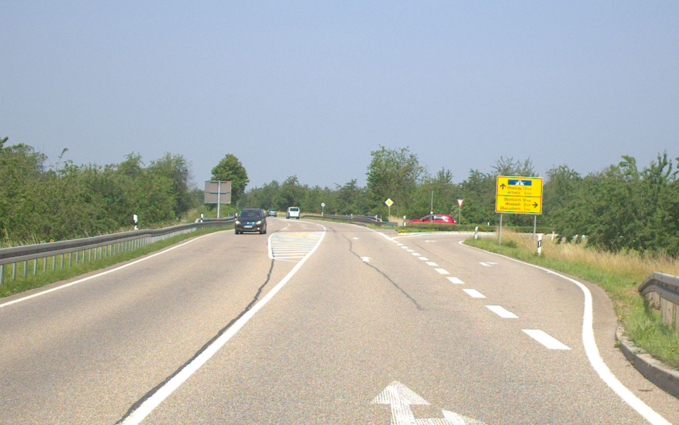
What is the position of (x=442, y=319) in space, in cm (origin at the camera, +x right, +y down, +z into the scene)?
(140, 144, 2225)

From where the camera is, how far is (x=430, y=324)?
21.0 metres

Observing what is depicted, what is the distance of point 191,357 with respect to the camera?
15.9 m

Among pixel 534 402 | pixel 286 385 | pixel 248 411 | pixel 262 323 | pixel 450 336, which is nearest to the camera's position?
pixel 248 411

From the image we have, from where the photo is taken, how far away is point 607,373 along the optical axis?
15.2 m

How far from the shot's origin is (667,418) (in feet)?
39.1

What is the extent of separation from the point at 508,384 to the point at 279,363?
2.42 metres

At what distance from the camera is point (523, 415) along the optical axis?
12006 mm

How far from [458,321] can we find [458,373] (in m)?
6.86

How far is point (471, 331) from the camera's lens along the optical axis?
19870 millimetres

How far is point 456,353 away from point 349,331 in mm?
2702

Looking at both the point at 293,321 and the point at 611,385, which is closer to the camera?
the point at 611,385

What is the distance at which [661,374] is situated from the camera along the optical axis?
1506cm

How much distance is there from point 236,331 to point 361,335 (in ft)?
4.75

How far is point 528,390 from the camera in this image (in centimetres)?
1363

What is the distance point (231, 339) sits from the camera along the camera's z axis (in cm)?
1798

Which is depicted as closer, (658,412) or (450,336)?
(658,412)

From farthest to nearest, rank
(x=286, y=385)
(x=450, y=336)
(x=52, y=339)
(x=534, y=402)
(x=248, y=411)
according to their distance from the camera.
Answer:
(x=450, y=336) > (x=52, y=339) > (x=286, y=385) > (x=534, y=402) > (x=248, y=411)

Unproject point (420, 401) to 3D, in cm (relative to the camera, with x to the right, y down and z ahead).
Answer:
(63, 146, 1271)

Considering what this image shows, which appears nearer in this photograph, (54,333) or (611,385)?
(611,385)

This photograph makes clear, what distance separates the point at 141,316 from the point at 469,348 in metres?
5.72

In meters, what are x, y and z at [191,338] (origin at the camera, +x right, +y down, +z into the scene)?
(-1.63, 1.37, 18.06)

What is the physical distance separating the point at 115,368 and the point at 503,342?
206 inches
